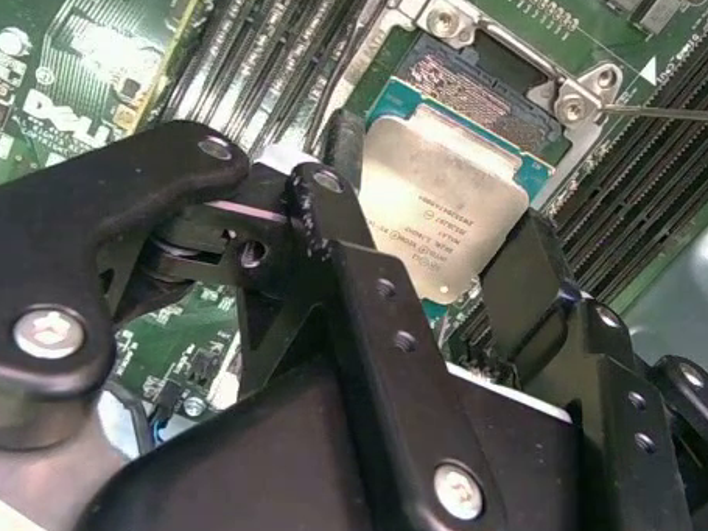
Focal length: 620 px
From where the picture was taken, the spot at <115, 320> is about 94 millimeters away.
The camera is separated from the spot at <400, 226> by 146 millimeters.
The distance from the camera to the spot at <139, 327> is 229 millimeters.
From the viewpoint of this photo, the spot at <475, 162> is 138 millimeters away.
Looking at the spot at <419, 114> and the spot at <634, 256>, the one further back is the spot at <634, 256>.
